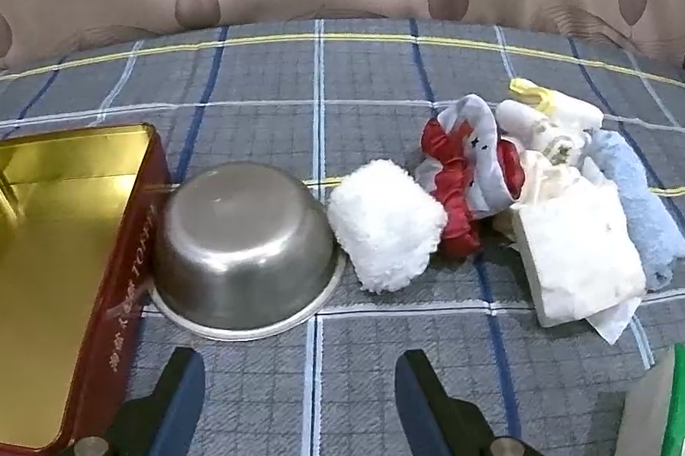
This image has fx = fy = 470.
Would the white folded cloth near column 580, row 252 have to move rightward in the picture to reach its centre?
(1) yes
(2) no
2

Between the white folded cloth near column 580, row 252 and the image centre, which has the larger pixel x-coordinate, the object or the centre?
(1) the object
(2) the centre
1

With x increasing rightward, is the step dx from the open red tin near column 1, row 286 to the image centre positive?
(1) no
(2) yes
2

